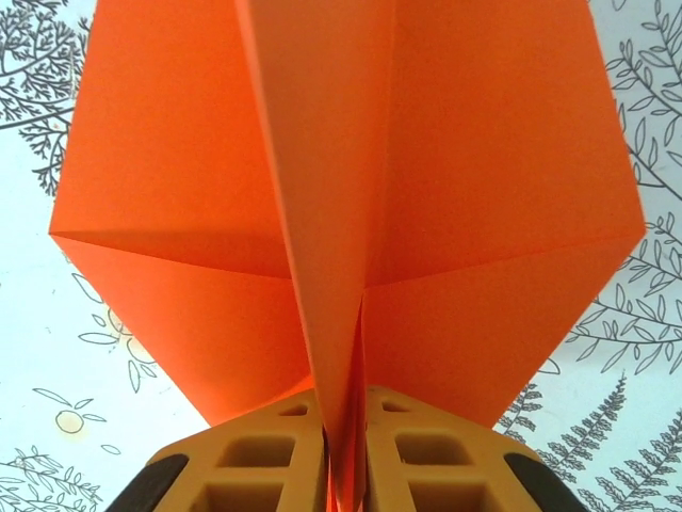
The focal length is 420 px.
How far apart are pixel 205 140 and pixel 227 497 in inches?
2.36

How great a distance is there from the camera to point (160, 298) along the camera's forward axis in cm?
8.3

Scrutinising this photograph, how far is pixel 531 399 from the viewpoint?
10.9cm

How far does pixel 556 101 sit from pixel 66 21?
10.7 centimetres

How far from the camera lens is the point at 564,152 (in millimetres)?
78

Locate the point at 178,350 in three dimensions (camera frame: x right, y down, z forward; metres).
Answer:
(-0.034, 0.020, 0.088)

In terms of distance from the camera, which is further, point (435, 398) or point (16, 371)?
point (16, 371)

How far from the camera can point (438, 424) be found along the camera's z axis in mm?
73

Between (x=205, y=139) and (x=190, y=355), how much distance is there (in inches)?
1.75

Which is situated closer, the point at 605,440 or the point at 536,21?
the point at 536,21

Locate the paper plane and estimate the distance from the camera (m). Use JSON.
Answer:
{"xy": [426, 160], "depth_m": 0.078}

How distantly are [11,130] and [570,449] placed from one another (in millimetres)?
166

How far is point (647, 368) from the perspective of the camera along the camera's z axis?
10.5 centimetres

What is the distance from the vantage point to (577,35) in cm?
7.6

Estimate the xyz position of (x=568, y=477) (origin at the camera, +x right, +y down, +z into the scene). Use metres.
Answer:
(0.062, 0.061, 0.115)

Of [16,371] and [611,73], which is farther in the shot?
[16,371]

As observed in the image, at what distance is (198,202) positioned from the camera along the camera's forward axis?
0.079 m

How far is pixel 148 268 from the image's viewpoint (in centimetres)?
8.1
